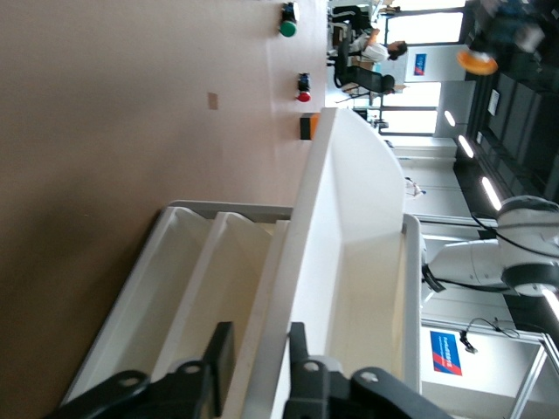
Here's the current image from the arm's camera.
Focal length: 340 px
By my estimate, the point at (360,223) is 31.7 centimetres from the camera.
The estimated depth of the point at (321,367) from the camera is 11.7 centimetres.
Seen from the camera, the point at (481,250) lies at a depth of 66.3 centimetres.
Between the point at (355,406) and the point at (120,56), the one that lies farther from the camera is the point at (120,56).
The camera depth at the point at (26,336) is 25.0 centimetres.
